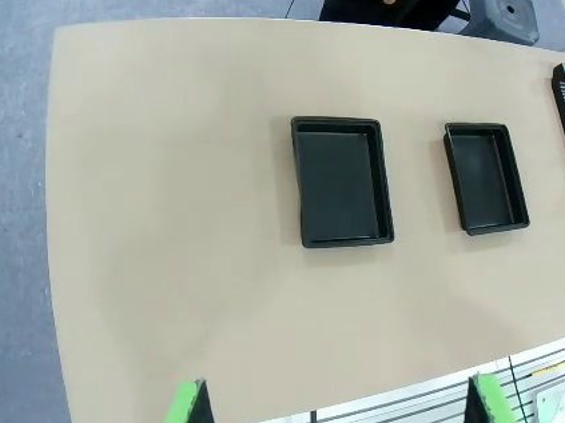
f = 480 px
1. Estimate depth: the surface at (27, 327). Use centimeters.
Close to 131.1 centimeters.
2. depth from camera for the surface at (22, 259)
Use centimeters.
134.8 centimeters from the camera.
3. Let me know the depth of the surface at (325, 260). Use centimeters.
Roughly 67.7 centimeters.
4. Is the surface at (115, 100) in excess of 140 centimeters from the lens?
No
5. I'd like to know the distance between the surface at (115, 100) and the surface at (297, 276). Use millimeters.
Around 358 millimeters, point to point.
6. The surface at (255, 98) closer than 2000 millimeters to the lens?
Yes
